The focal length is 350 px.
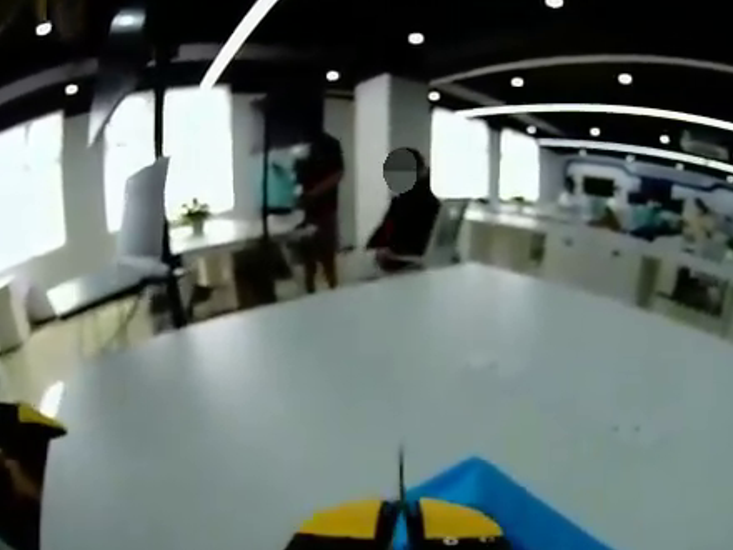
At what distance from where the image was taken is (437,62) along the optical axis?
3.348 metres

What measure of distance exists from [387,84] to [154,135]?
3.210 meters

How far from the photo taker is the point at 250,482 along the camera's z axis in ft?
0.899

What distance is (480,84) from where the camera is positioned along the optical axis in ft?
12.854

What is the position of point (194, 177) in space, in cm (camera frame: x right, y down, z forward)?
(-209.2, -123.5, 384.0)

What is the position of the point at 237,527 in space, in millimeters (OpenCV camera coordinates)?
(-112, 200, 222)

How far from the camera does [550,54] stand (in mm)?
2607

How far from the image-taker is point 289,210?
1740mm

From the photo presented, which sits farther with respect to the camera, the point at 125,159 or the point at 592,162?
the point at 592,162

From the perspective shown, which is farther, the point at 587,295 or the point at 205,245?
the point at 205,245

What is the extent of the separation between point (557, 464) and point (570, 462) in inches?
0.62

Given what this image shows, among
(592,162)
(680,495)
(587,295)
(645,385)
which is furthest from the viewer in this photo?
(592,162)

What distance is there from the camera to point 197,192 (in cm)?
390.5

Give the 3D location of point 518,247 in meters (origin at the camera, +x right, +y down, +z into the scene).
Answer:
(1.520, -0.309, 3.329)

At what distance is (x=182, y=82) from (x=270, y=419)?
454.0 centimetres

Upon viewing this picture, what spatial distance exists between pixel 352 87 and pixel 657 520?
15.855 ft

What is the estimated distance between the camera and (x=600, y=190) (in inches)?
154.40

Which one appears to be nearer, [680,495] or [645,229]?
[680,495]

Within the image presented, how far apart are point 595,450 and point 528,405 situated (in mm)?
106

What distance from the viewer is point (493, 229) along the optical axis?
10.799 ft

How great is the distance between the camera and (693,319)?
2286mm

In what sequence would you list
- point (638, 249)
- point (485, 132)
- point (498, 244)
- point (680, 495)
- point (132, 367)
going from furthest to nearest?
point (485, 132)
point (498, 244)
point (638, 249)
point (132, 367)
point (680, 495)

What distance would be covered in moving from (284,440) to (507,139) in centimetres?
575.9
